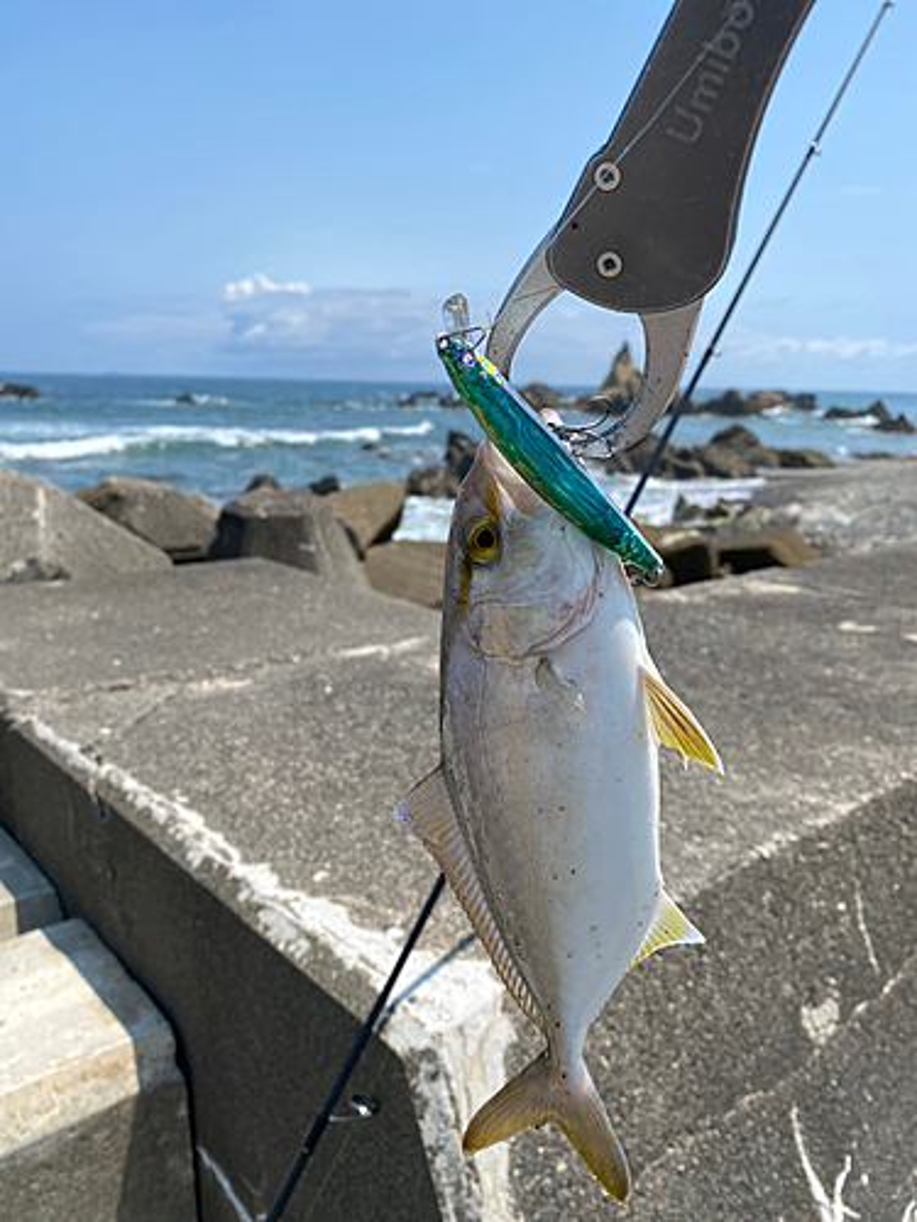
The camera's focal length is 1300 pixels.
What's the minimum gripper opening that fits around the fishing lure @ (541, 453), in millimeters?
17 millimeters
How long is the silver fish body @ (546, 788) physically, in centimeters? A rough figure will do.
27 centimeters
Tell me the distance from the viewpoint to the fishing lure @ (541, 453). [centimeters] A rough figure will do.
42 centimeters
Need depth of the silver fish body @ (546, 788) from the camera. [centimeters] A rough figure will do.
45 centimeters
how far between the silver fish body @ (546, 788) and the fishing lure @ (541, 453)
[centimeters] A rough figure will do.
12 centimeters
